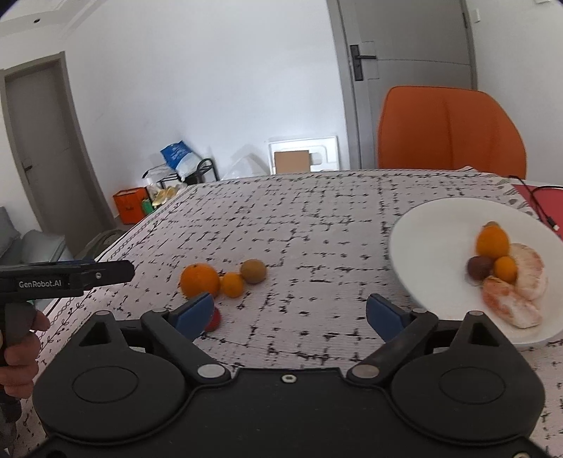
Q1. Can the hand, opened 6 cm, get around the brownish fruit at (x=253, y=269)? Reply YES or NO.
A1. YES

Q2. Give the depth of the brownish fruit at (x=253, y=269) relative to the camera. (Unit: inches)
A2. 10.1 in

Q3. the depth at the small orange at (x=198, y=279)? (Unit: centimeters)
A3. 23.8 cm

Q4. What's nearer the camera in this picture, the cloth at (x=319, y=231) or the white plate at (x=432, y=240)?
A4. The white plate

